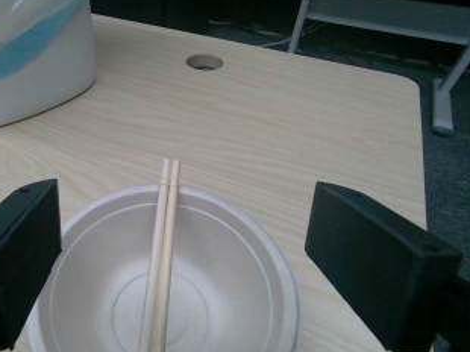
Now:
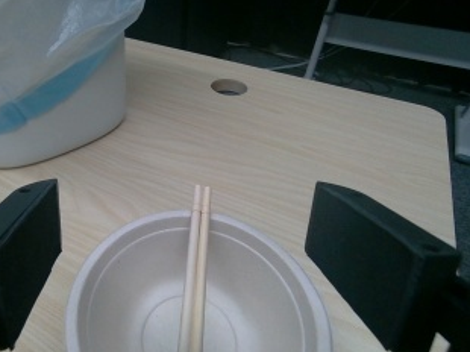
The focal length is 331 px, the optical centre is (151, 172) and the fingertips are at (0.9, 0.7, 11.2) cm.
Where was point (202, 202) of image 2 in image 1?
[170, 176]
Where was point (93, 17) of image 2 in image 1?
out of view
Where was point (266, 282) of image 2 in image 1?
[236, 255]
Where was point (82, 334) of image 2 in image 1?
[45, 314]
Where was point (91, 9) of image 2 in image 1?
out of view
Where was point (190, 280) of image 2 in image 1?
[155, 257]
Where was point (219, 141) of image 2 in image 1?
[192, 116]
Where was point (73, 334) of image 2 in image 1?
[34, 315]
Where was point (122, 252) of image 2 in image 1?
[88, 230]
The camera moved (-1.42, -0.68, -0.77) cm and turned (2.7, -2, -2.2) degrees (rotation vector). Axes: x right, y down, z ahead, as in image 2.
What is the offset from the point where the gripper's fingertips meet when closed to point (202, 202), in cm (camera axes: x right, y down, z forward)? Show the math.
In image 1: (170, 176)
Lens distortion: small
Without the rotation = (170, 176) rotated by (-2.7, 2, 2.2) degrees = (181, 193)
Shift in x = 181 − 202 = -21 px
Pixels from centre = 181 − 151 = 30 px
Depth = (focal length × move right − pixels from centre × move ahead) / shift = (331 × (-1.42) − 30 × (-0.77)) / (-21) = (-470.02 − (-23.1)) / (-21) = -446.92 / (-21) = 21.3 cm
Right of the camera = (x − centre x) × depth / focal length = (202 − 151) × 21.3 / 331 = 3.3 cm
Down from the camera = (y − centre y) × depth / focal length = (202 − 172) × 21.3 / 331 = 1.9 cm
Offset = (right, down, depth) − fingertips = (3.3, 1.9, 21.3) − (0.9, 0.7, 11.2) = (2.4, 1.2, 10.1) cm
Between the fingers? no
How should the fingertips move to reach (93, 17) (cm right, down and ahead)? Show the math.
In image 1: out of view, so can't triangulate
Depth by eye ≈ 24.1 cm
Right of the camera = (x − centre x) × depth / focal length = (93 − 151) × 24.1 / 331 = -4.2 cm
Down from the camera = (y − centre y) × depth / focal length = (17 − 172) × 24.1 / 331 = -11.3 cm
Offset = (right, down, depth) − fingertips = (-4.2, -11.3, 24.1) − (0.9, 0.7, 11.2) = (-5.1, -12.0, 12.9) cm
Between the fingers? no
